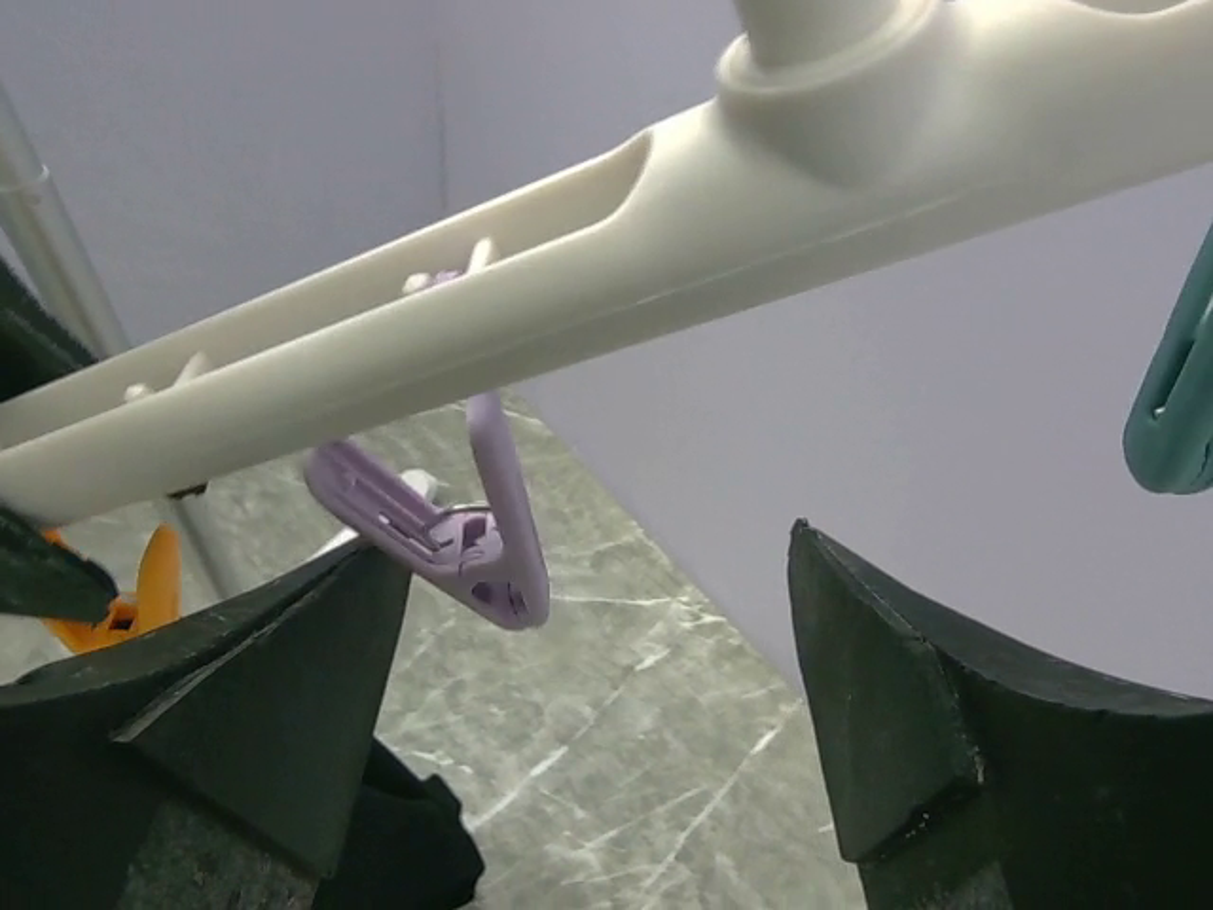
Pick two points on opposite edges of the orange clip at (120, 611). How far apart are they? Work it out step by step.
Real size ≈ 2.8 cm
Edge pixels: (72, 651), (179, 563)
Size in pixels = sqrt((179 - 72)^2 + (651 - 563)^2) = 139 px
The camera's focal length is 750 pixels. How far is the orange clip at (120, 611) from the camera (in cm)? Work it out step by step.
Depth = focal length * real size / size in pixels = 750 * 2.8 / 139 = 15.1 cm
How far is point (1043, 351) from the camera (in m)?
0.348
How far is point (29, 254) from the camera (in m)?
0.279
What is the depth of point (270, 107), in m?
0.603
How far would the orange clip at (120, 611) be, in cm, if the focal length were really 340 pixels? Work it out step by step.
Depth = focal length * real size / size in pixels = 340 * 2.8 / 139 = 6.8 cm
